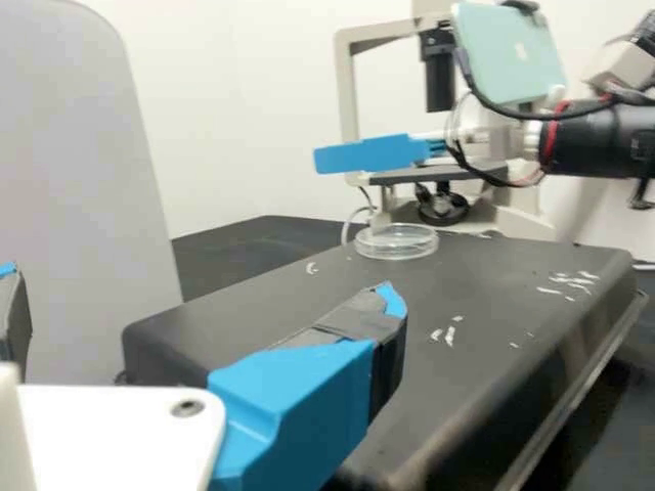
what's the gap in depth from the spot at pixel (345, 94) to the spot at pixel (306, 213)
Use a full sentence. -> Depth-wise, the spot at pixel (306, 213) exceeds the spot at pixel (345, 94) by 50.6 cm.
what's the gap in depth from the black box seen at (490, 306) to the spot at pixel (212, 53)
Use a full sentence. -> Depth-wise, the spot at pixel (212, 53) exceeds the black box seen at (490, 306) by 80.7 cm.
what's the gap in depth from the spot at pixel (78, 246) to the spot at pixel (447, 95)
Use a full sentence. -> Depth-wise, the spot at pixel (447, 95) exceeds the spot at pixel (78, 246) by 25.3 cm.
Estimate how far from the lens the spot at pixel (323, 211) is. Use a full sentence. -> The camera sees the spot at pixel (323, 211) at a depth of 108.7 cm.
Can you tell how far the spot at pixel (279, 206) is from the camera? Use a full sentence. -> The camera sees the spot at pixel (279, 206) at a depth of 118.1 cm.
